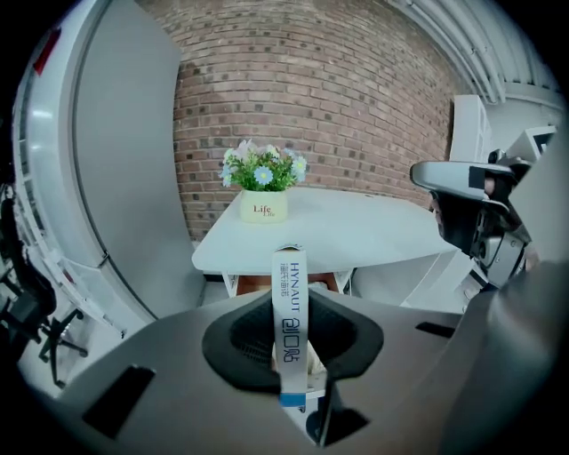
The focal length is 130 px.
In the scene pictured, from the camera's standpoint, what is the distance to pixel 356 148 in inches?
26.39

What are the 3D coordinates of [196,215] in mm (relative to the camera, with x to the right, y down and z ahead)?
(-542, -63, 740)

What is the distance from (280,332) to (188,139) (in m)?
0.85

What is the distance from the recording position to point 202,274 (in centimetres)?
85.9

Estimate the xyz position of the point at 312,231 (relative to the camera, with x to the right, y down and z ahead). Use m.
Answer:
(0.063, 0.013, 0.305)

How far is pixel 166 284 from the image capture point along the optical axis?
1.555 feet

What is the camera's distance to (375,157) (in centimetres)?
70.4

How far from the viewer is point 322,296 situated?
0.265 feet

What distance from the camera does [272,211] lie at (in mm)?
318

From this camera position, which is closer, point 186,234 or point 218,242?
point 218,242

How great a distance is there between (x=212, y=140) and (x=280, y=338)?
789 millimetres

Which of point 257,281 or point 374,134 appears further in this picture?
point 374,134

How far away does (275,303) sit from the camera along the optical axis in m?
0.08

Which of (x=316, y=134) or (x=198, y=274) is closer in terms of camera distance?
(x=316, y=134)

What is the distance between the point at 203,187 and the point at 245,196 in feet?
1.77

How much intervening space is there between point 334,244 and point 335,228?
77 millimetres

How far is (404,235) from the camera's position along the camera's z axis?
12.74 inches

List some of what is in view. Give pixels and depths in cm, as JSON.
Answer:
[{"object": "small white box", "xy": [291, 330], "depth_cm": 8.1}]
